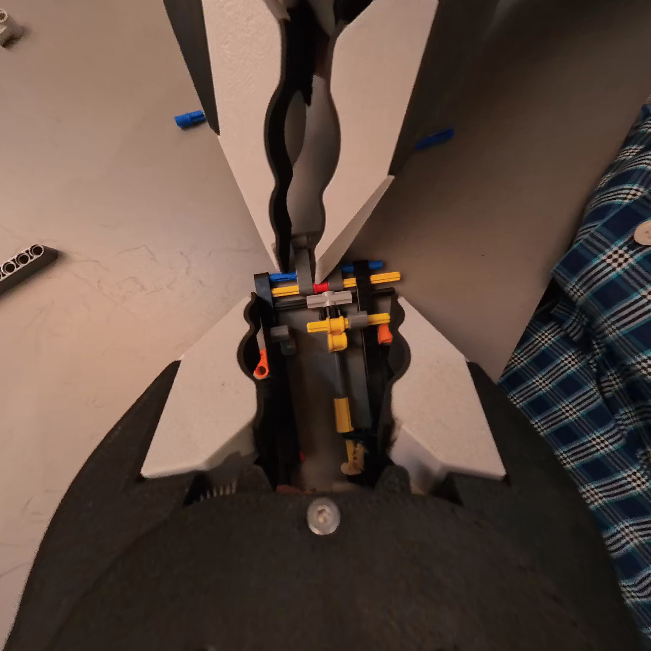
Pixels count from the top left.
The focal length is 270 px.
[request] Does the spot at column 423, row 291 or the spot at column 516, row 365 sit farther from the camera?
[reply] spot at column 516, row 365
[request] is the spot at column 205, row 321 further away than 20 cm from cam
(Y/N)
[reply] N
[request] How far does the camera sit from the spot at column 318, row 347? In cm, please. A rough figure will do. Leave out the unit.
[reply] 15
